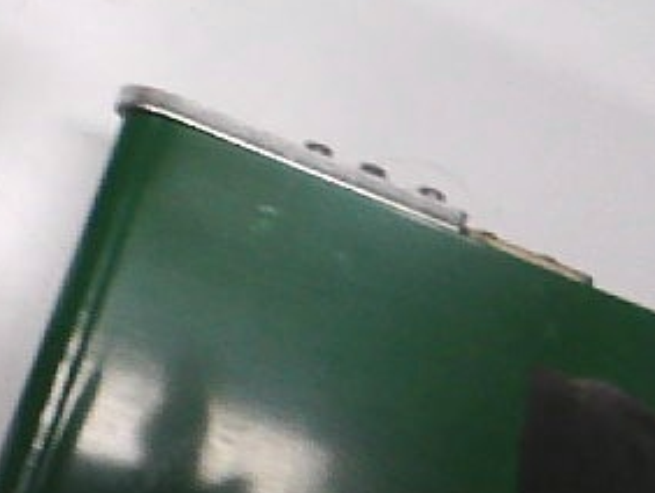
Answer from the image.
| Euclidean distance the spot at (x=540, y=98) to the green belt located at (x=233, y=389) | 15.2 cm |
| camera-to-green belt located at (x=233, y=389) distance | 24.5 cm |
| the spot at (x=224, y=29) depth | 32.6 cm |
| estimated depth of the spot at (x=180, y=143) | 24.7 cm |
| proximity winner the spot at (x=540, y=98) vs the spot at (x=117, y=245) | The spot at (x=117, y=245) |
